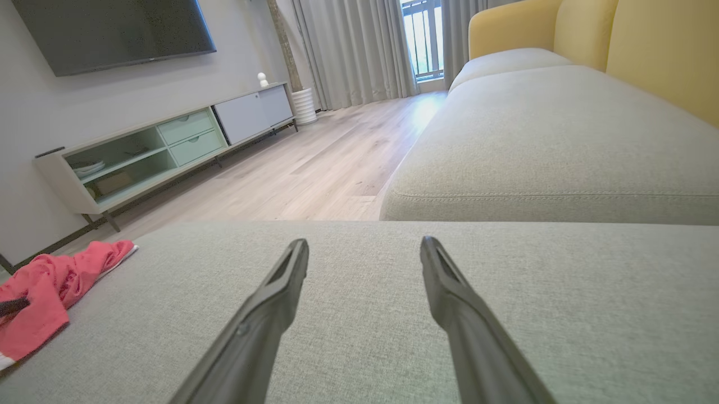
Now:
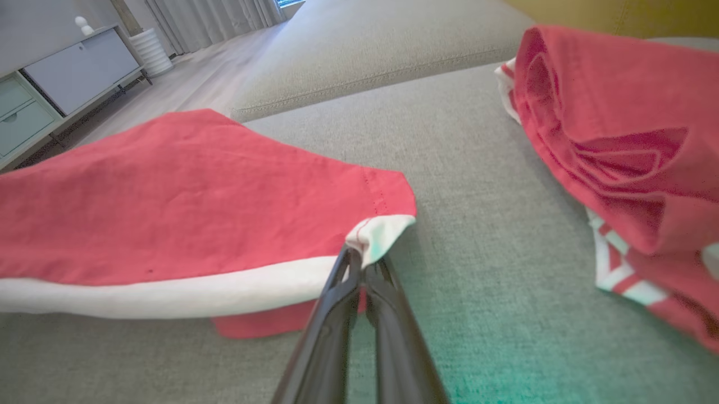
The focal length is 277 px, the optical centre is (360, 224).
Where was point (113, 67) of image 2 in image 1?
[274, 114]
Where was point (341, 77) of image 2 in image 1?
[520, 187]
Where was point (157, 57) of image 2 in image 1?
[307, 110]
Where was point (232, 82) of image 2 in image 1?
[364, 142]
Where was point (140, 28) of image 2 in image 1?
[301, 86]
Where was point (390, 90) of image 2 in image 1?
[627, 244]
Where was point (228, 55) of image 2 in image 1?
[363, 118]
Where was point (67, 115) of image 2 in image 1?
[232, 145]
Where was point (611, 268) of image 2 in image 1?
out of view
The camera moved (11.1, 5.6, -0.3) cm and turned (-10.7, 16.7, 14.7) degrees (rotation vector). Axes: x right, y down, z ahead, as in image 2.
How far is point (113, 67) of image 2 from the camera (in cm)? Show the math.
Match in image 1: (274, 114)
Lens distortion: too large to triangulate
Estimated depth ≈ 201.9 cm
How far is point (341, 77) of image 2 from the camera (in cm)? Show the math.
Match in image 1: (520, 187)
Lens distortion: small
Without the rotation = (520, 187) rotated by (10.7, -16.7, -14.7) degrees = (412, 112)
Shift in x = 412 - 341 = 71 px
Pixels from centre = 412 - 360 = 52 px
Depth = (focal length × move right - pixels from centre × move ahead) / shift = (277 × 11.1 - 52 × (-0.3)) / 71 = (3074.7 - (-15.6)) / 71 = 3090.3 / 71 = 43.5 cm
